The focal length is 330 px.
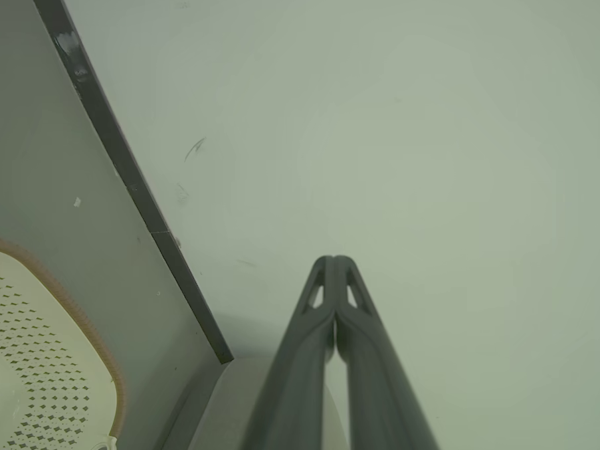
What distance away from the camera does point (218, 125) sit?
0.54 m

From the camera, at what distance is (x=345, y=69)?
0.45 m

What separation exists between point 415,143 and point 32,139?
0.55m

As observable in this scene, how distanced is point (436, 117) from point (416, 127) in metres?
0.03

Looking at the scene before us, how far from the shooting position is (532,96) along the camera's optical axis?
0.39m

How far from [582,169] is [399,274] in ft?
1.07

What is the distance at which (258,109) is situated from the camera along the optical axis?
51.1 cm

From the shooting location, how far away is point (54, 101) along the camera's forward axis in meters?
0.51

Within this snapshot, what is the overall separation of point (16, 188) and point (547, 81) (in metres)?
0.72

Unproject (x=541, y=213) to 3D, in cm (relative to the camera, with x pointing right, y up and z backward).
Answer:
(37.4, 1.7, -45.9)

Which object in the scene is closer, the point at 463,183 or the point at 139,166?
the point at 463,183

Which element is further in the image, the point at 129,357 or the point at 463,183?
the point at 129,357

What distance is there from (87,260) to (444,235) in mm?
583

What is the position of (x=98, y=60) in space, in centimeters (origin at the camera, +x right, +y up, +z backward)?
(-31.3, 25.6, -52.3)

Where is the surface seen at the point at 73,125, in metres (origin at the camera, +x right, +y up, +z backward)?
(-0.360, 0.158, -0.545)

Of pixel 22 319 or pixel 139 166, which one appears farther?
pixel 139 166

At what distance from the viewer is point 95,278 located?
0.56 metres

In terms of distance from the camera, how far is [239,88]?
503mm

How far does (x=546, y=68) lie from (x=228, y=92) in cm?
44.8

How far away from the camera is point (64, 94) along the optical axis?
1.740 ft

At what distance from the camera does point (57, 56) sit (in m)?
0.52
